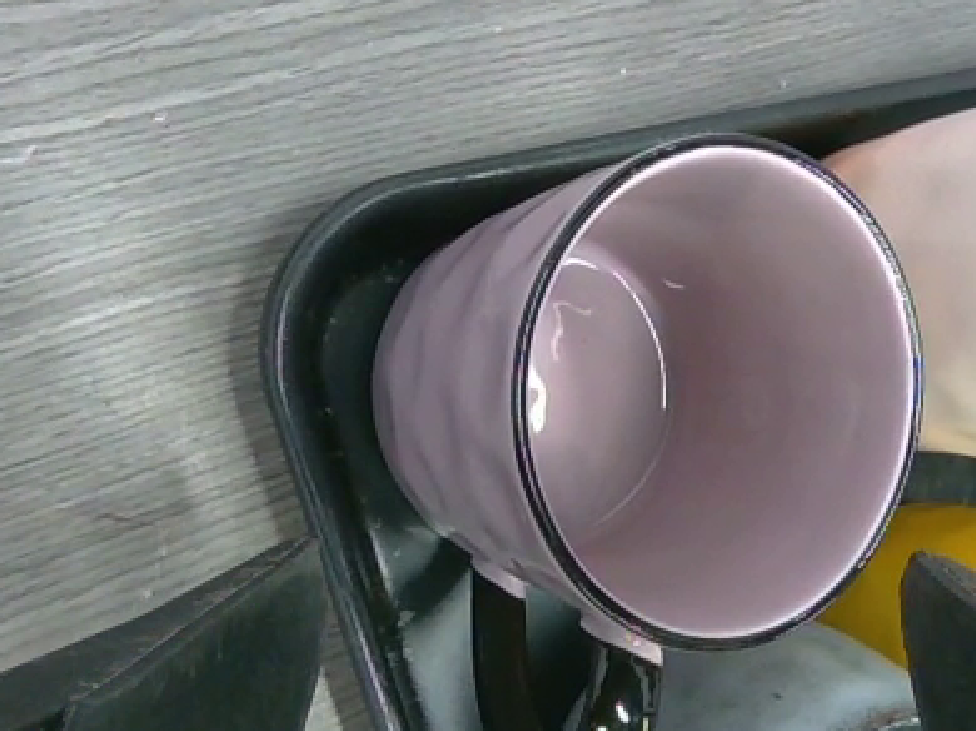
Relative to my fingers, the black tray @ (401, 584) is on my left.
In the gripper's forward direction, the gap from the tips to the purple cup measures 0.093 m.
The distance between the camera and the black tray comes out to 0.228 m.
